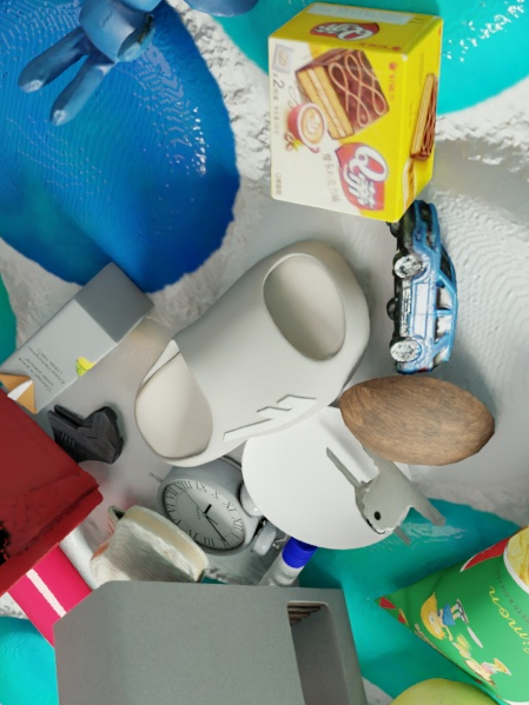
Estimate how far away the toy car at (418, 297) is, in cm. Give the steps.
Edge pixels: (421, 199), (421, 372)
Actual size: about 11.0 cm
Apparent size = 372 - 199 = 173 px
Focal length: about 1080 px
Depth = focal length * actual size / apparent size = 1080 * 11.0 / 173 = 68.7 cm
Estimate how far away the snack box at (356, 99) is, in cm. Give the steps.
Edge pixels: (356, 6), (356, 215)
Actual size: about 12.2 cm
Apparent size = 215 - 6 = 209 px
Depth = focal length * actual size / apparent size = 1080 * 12.2 / 209 = 63.0 cm
